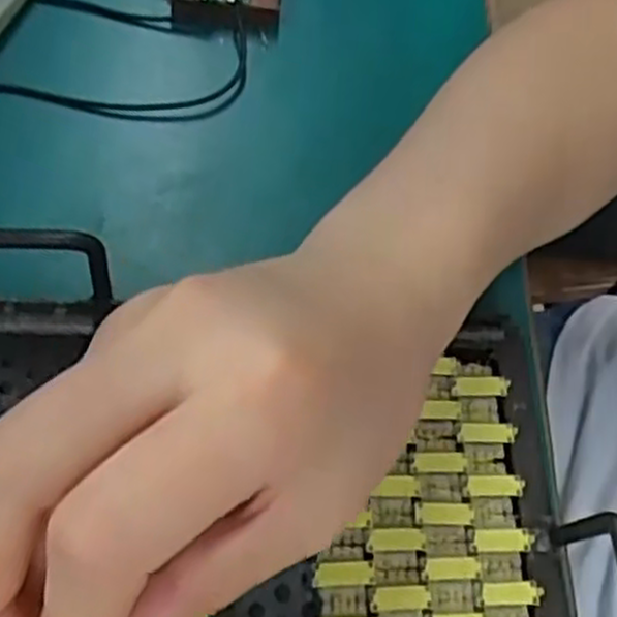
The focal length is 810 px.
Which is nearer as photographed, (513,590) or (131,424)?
(131,424)

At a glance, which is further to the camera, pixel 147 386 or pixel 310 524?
pixel 310 524

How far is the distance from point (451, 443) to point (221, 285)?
0.138 metres

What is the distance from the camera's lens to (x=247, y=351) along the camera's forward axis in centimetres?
15.4

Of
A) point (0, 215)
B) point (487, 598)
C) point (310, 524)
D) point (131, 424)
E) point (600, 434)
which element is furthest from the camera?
point (600, 434)

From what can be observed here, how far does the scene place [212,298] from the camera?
0.544 feet

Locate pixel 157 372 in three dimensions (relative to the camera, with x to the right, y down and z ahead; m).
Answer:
(-0.029, 0.012, 0.153)

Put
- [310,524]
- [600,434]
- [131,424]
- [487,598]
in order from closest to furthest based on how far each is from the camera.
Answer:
[131,424], [310,524], [487,598], [600,434]

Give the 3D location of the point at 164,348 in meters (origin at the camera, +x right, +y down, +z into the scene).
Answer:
(-0.028, 0.008, 0.157)

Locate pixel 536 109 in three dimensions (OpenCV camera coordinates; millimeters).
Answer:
(95, -83, 333)

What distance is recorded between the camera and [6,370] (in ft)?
0.916

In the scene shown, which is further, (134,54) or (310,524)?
(134,54)

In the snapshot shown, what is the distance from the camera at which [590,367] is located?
452 mm

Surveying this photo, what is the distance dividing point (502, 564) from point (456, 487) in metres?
0.027

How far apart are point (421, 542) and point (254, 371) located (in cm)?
13.6

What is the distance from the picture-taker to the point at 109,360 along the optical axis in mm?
154

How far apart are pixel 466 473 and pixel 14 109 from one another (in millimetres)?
226

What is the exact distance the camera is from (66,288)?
0.902ft

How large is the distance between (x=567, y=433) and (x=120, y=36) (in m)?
0.304

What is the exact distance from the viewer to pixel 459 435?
279 mm

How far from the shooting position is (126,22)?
0.350 metres

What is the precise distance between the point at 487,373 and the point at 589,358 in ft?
0.629

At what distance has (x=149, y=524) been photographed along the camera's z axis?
13.8 centimetres
